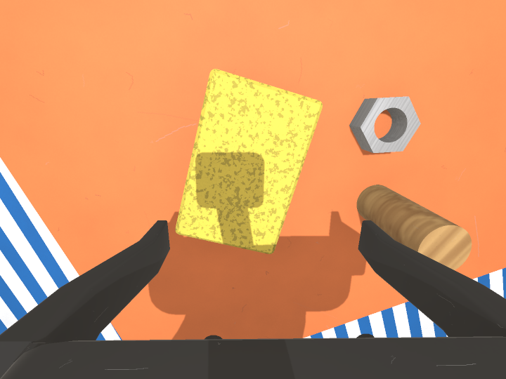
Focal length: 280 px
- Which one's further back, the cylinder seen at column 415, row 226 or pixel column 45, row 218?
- pixel column 45, row 218
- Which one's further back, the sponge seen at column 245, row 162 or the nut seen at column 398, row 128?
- the nut
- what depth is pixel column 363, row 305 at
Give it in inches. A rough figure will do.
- 9 in
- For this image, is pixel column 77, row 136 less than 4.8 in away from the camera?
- nope
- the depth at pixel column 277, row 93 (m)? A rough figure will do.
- 0.14 m
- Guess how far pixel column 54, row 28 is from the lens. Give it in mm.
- 154 mm
